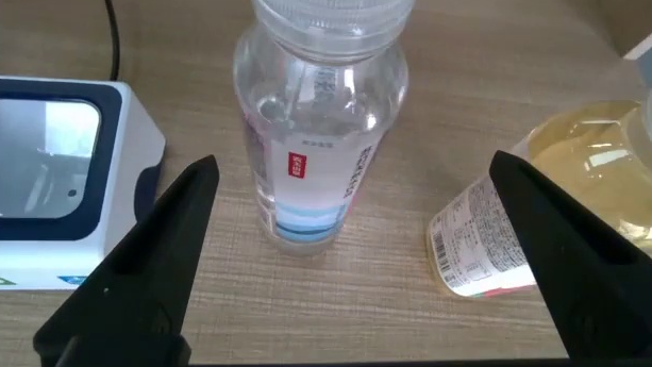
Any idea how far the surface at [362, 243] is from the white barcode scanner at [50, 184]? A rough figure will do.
20 centimeters.
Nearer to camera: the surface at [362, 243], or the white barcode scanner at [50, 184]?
The white barcode scanner at [50, 184].
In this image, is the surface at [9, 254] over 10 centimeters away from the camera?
Yes.
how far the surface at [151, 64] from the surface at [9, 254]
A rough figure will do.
19 centimeters.
